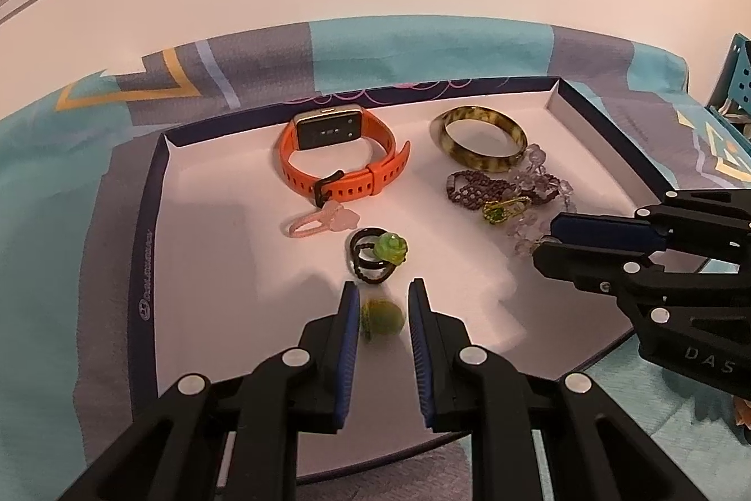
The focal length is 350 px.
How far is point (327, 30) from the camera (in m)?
0.253
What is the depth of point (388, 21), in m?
0.268
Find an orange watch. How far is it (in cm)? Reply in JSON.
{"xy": [345, 123], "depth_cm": 20.4}
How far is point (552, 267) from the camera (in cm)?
14.2
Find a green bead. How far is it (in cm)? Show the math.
Pixel: (379, 316)
Edges: (378, 298), (384, 335)
Apparent size = √((384 - 378)² + (335 - 298)²) = 37 px
Actual size ≈ 1.5 cm
Distance = focal length × actual size / apparent size = 350 × 1.5 / 37 = 14.2 cm
